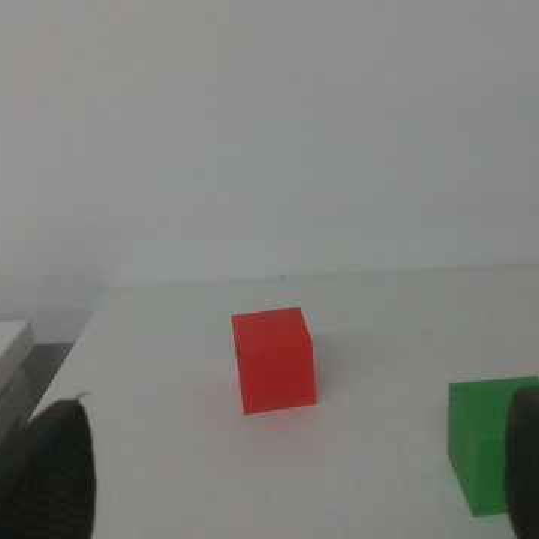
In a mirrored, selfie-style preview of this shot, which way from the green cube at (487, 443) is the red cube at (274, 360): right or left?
right
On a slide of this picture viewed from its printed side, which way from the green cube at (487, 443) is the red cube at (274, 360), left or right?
left
